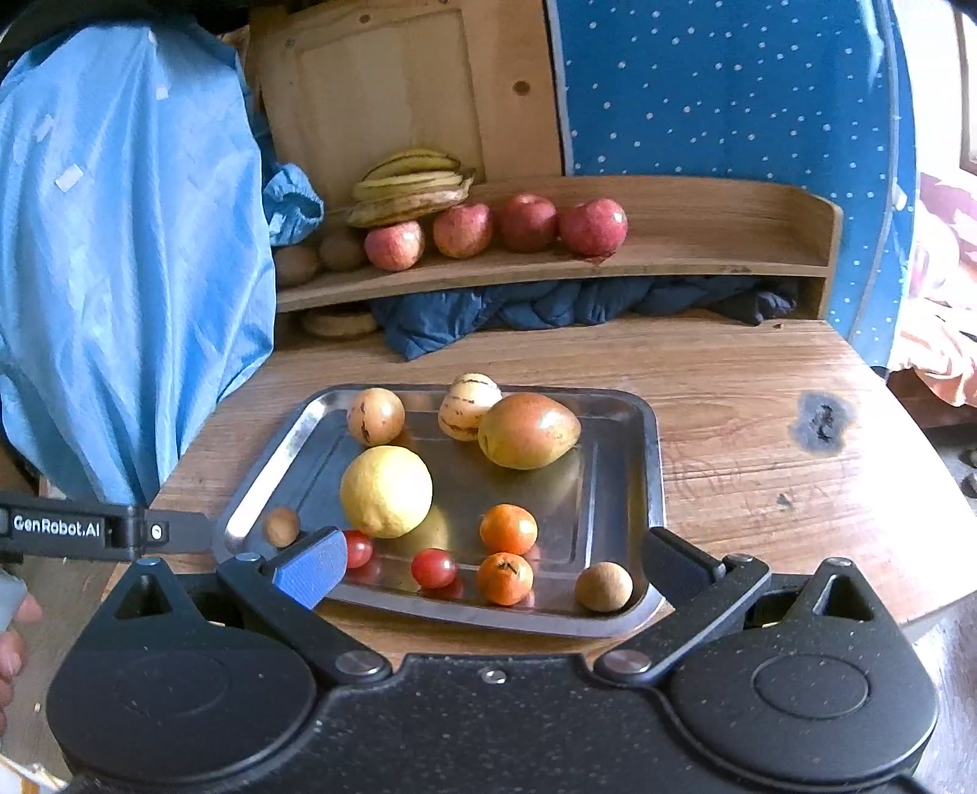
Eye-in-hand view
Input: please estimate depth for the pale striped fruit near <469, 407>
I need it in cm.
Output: 31.6 cm
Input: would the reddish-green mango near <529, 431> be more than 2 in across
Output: Yes
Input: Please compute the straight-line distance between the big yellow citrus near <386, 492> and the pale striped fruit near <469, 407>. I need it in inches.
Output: 3.6 in
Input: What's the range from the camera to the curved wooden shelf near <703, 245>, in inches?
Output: 17.2 in
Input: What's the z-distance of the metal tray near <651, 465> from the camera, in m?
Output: 0.286 m
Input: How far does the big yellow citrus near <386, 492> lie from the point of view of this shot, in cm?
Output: 25.2 cm
